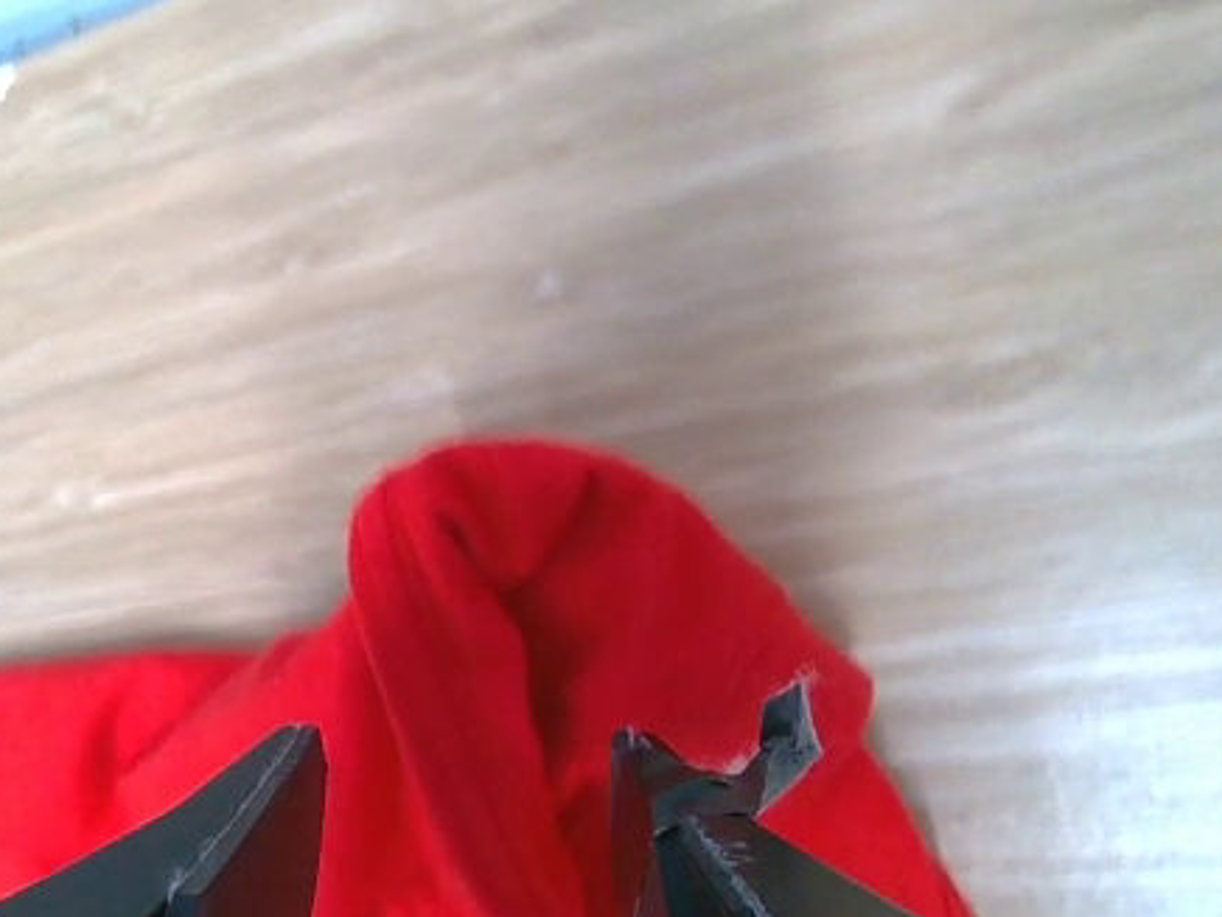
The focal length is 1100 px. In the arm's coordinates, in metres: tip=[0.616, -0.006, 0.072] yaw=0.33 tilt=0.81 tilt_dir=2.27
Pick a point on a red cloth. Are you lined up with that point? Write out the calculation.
Red cloth: pixel (547, 601)
Going straight down, the gripper lands at: (513, 727)
Offset right in the image ≈ 0.002 m
Offset up in the image ≈ 0.019 m
Image right, in the arm's axes = (cos(yaw), sin(yaw)) = (cos(0.33), sin(0.33)) = (0.946, 0.324)
Image up, in the arm's axes = (-sin(yaw), cos(yaw)) = (-0.324, 0.946)
Move = offset right × image right + offset up × image up = 0.002 × (0.946, 0.324) + 0.019 × (-0.324, 0.946) = (-0.004, 0.019) m
Goal = tip + move = (0.616, -0.006) + (-0.004, 0.019) = (0.612, 0.013) m
Length of the move = √((-0.004)² + 0.019²) = 0.019 m
Lined up (within 0.02 m)? 0.019 < 0.02, so yes
